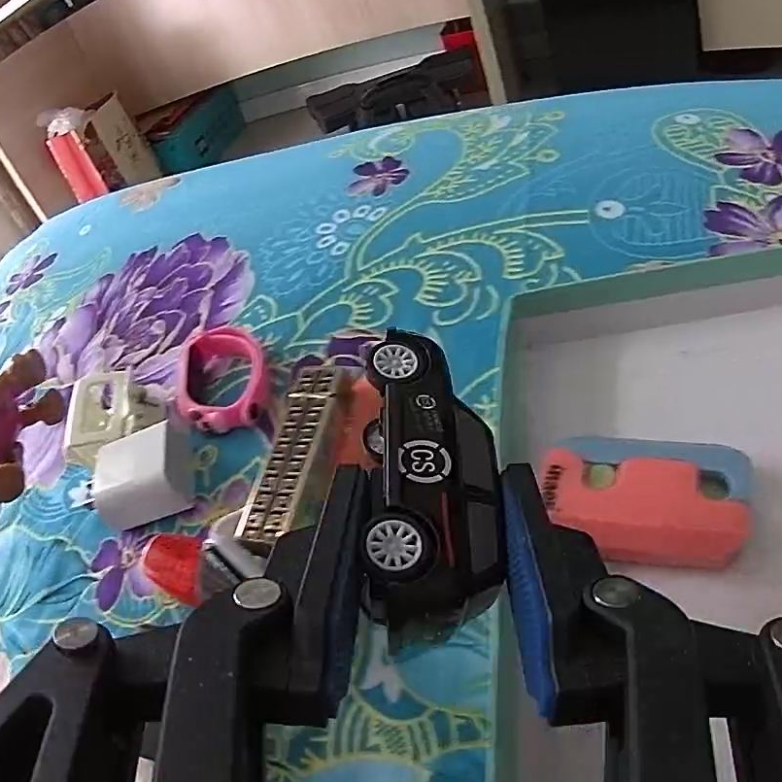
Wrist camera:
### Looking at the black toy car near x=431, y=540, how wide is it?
0.023 m

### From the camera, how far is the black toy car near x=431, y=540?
0.103 m

